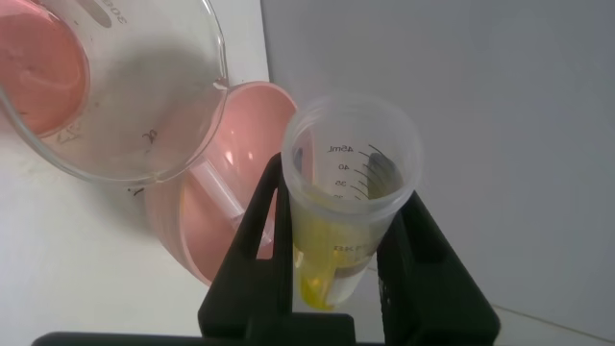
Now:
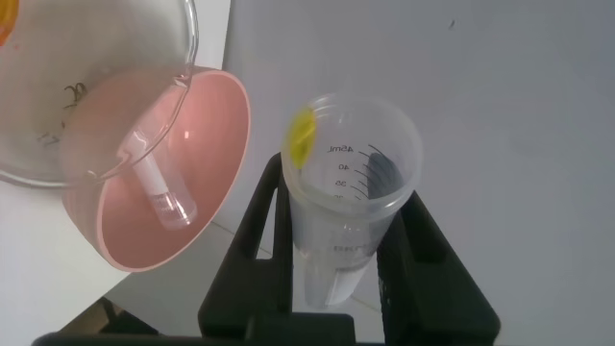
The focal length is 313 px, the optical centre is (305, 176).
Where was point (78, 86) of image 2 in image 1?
[151, 132]
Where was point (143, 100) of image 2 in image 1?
[200, 120]
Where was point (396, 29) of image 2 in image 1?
out of view
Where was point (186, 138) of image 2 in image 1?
[251, 159]
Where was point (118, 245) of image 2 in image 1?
[208, 265]
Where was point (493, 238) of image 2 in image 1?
out of view
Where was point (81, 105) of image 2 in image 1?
[154, 143]
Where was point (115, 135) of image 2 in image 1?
[182, 155]
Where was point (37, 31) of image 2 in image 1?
[112, 89]
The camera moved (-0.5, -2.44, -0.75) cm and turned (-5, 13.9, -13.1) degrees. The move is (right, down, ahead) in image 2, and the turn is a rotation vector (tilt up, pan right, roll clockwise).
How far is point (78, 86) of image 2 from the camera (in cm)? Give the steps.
Match in image 1: (151, 132)
Lens distortion: small
Corrected for the turn = (151, 132) rotated by (5, -13.9, 13.1) degrees = (58, 43)
Parallax in y = 43 − 86 = -43 px
Pixels from centre = 43 − 176 = -133 px
Depth = (focal length × move down − pixels from centre × move ahead) / parallax = (313 × (-2.44) − (-133) × (-0.75)) / (-43) = (-763.72 − 99.75) / (-43) = -863.47 / (-43) = 20.1 cm
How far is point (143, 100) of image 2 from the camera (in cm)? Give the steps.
Match in image 1: (200, 120)
Lens distortion: small
Corrected for the turn = (200, 120) rotated by (5, -13.9, 13.1) degrees = (125, 48)
Parallax in y = 48 − 100 = -52 px
Pixels from centre = 48 − 176 = -128 px
Depth = (focal length × move down − pixels from centre × move ahead) / parallax = (313 × (-2.44) − (-128) × (-0.75)) / (-52) = (-763.72 − 96) / (-52) = -859.72 / (-52) = 16.5 cm
